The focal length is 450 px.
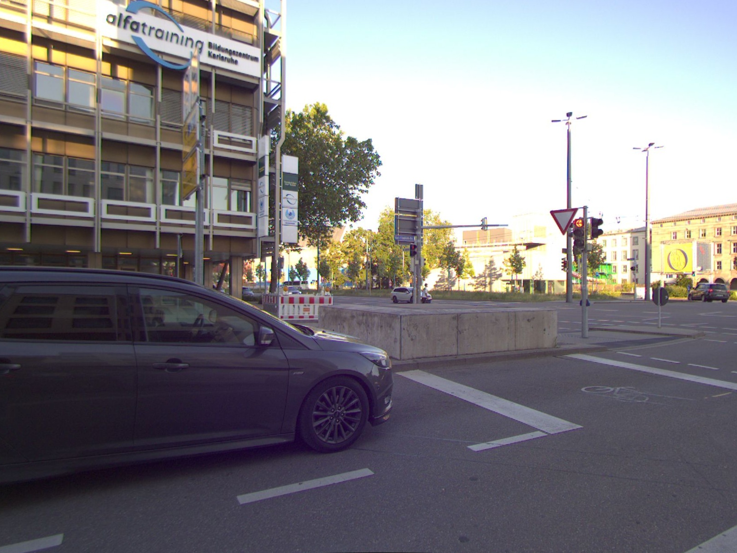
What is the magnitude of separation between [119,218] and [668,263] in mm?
77370

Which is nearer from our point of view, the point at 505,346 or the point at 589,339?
the point at 505,346

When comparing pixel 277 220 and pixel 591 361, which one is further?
pixel 277 220

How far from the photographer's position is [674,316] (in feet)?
60.1

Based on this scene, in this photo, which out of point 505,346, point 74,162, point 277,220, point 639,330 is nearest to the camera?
point 505,346

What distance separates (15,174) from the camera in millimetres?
25909

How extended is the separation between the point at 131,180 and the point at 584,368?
27.8 metres

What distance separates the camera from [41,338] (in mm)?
2989

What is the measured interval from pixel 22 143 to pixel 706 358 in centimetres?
2600

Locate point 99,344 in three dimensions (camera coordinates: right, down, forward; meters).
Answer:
(-1.79, 0.43, 3.08)

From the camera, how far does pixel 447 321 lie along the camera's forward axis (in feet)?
26.5

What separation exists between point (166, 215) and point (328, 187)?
1298 centimetres

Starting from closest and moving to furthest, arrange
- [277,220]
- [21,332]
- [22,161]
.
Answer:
[21,332]
[22,161]
[277,220]

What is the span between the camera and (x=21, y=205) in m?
19.8

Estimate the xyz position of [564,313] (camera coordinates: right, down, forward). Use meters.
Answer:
(9.37, 1.71, 21.39)

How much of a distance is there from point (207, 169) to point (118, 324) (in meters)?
22.5

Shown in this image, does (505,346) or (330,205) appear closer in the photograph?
(505,346)

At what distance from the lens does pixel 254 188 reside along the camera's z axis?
2508 cm

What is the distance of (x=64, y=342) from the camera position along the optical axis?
2995 mm

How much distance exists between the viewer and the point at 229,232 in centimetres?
2440

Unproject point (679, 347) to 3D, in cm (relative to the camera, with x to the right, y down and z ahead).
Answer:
(699, 152, 995)

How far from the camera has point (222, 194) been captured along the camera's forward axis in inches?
1232

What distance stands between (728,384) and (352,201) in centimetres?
3487
